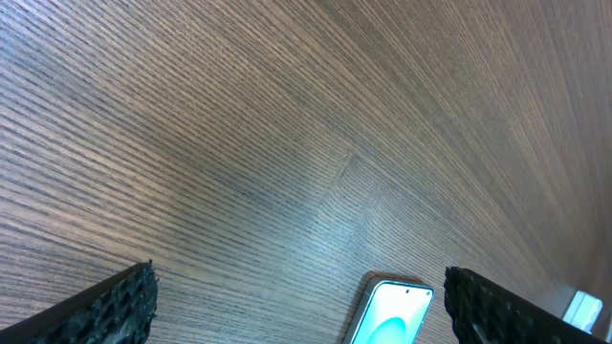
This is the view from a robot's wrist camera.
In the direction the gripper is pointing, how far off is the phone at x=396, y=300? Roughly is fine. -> 8 cm more.
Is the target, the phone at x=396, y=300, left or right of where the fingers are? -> It's right for the phone at x=396, y=300.
